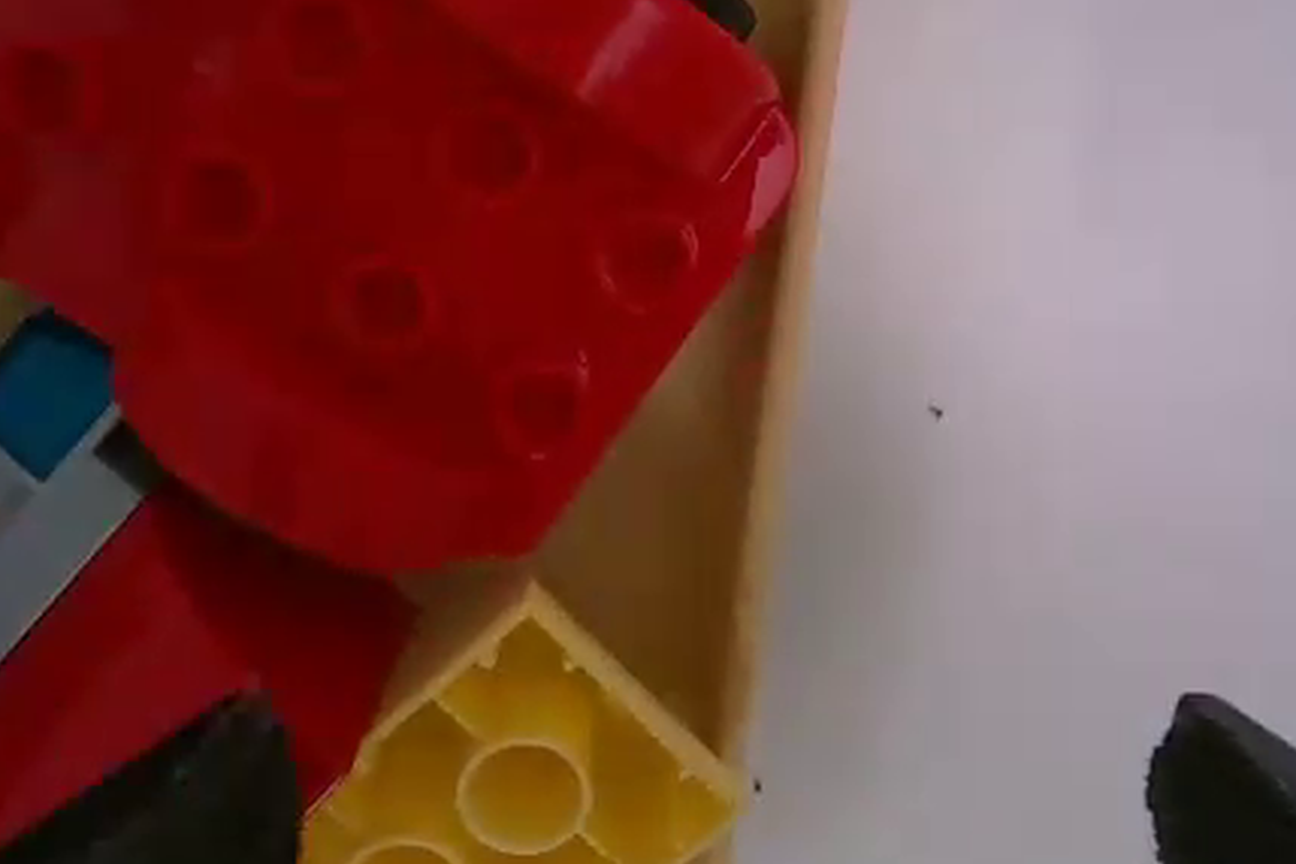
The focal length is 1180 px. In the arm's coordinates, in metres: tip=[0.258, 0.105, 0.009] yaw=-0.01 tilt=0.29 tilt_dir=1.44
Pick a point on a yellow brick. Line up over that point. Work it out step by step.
Yellow brick: at (509, 814)
Spot straight below the gripper: (701, 587)
Error right in the image ≈ -0.020 m
Error up in the image ≈ -0.015 m
Image right, in the arm's axes = (cos(yaw), sin(yaw)) = (cos(-0.01), sin(-0.01)) = (1.000, -0.010)
Image up, in the arm's axes = (-sin(yaw), cos(yaw)) = (0.010, 1.000)
Move = error right × image right + error up × image up = -0.020 × (1.000, -0.010) + (-0.015) × (0.010, 1.000) = (-0.020, -0.015) m
Goal = tip + move = (0.258, 0.105) + (-0.020, -0.015) = (0.238, 0.090) m
Distance to move = √((-0.020)² + (-0.015)²) = 0.025 m
Lined up before the move (within 0.02 m)? 0.025 ≥ 0.02, so no
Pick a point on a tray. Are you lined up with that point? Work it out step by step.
Tray: at (811, 158)
Spot straight below the gripper: (701, 587)
Error right in the image ≈ 0.011 m
Error up in the image ≈ 0.048 m
Image right, in the arm's axes = (cos(yaw), sin(yaw)) = (cos(-0.01), sin(-0.01)) = (1.000, -0.010)
Image up, in the arm's axes = (-sin(yaw), cos(yaw)) = (0.010, 1.000)
Move = error right × image right + error up × image up = 0.011 × (1.000, -0.010) + 0.048 × (0.010, 1.000) = (0.011, 0.048) m
Goal = tip + move = (0.258, 0.105) + (0.011, 0.048) = (0.269, 0.153) m
Distance to move = √(0.011² + 0.048²) = 0.049 m
Lined up (within 0.02 m)? 0.049 ≥ 0.02, so no
